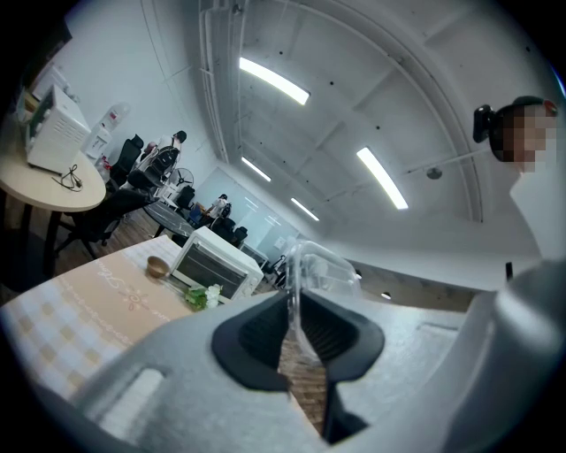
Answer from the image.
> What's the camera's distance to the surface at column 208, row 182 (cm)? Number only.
456.6
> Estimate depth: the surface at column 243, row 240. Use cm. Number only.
459.2
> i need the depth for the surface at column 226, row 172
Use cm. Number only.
482.4
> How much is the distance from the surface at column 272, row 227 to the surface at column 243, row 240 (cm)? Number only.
125.0
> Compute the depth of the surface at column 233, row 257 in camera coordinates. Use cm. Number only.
62.6
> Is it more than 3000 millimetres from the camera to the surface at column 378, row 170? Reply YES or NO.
NO.
